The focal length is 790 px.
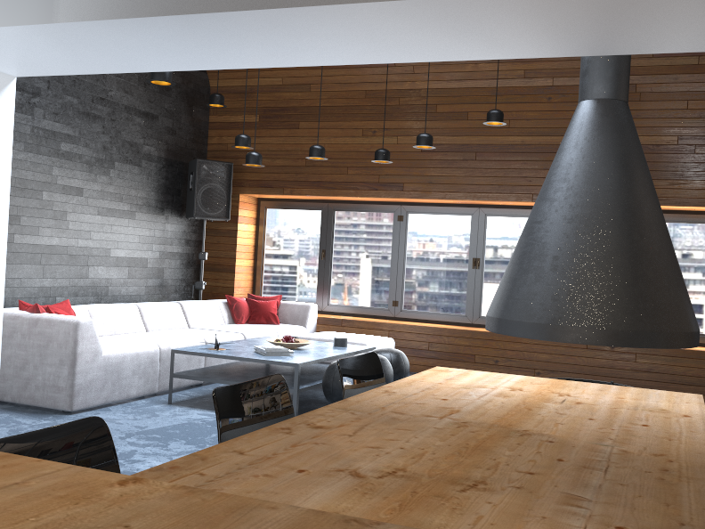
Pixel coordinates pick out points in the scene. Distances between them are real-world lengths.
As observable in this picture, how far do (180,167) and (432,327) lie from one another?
354cm

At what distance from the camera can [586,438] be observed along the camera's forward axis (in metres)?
2.30

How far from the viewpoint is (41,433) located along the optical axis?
64.5 inches

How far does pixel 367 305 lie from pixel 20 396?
465 centimetres

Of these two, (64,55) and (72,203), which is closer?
(64,55)

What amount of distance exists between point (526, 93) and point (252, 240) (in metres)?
3.90

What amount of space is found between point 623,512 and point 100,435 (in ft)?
3.71

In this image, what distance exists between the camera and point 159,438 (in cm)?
508

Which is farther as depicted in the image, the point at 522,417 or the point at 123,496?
the point at 522,417

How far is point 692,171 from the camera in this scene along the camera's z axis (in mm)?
7818

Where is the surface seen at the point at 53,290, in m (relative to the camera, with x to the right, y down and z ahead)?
(-2.88, 0.25, 7.70)

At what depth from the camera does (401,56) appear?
13.0 ft

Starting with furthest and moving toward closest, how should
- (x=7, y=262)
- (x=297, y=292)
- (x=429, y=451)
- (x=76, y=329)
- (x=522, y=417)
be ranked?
(x=297, y=292), (x=7, y=262), (x=76, y=329), (x=522, y=417), (x=429, y=451)

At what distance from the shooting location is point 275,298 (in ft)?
30.5

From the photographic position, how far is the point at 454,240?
9.23 metres

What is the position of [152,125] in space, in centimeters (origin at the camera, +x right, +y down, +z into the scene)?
(-224, -157, 896)

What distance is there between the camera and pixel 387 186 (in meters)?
9.06

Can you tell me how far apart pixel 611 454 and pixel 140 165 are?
7.53m

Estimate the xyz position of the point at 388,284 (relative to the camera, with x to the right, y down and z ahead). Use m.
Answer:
(0.44, 0.24, 9.53)

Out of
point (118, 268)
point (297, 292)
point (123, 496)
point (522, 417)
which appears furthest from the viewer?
point (297, 292)

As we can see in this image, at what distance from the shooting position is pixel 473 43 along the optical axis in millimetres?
3646

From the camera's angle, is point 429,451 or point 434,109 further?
point 434,109

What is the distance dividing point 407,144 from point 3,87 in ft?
16.0
